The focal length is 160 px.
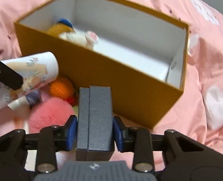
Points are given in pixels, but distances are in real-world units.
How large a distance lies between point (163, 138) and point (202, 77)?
0.36 metres

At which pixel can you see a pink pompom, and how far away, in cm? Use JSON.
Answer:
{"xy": [51, 113], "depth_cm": 20.8}

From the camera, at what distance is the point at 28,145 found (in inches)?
3.17

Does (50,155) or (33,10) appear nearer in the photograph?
(50,155)

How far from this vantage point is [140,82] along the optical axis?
212 millimetres

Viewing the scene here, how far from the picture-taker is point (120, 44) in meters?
0.41

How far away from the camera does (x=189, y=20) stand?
554mm

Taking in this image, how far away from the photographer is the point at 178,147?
7.3cm

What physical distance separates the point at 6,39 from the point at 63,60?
0.14 metres

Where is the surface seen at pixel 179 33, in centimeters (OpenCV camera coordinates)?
(15.6, -12.6, 33.6)

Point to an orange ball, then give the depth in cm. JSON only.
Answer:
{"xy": [62, 88], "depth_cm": 25.7}

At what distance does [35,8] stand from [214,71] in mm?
428

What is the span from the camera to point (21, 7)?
1.014 ft

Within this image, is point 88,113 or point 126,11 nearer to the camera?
point 88,113

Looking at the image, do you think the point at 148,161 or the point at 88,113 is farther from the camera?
the point at 88,113

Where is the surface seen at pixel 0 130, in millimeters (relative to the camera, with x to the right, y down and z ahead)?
(-155, 60, 194)

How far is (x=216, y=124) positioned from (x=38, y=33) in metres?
0.35

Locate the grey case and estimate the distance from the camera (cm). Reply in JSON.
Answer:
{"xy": [94, 119], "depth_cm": 12.7}

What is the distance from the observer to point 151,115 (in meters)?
0.25

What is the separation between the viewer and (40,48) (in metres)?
0.25
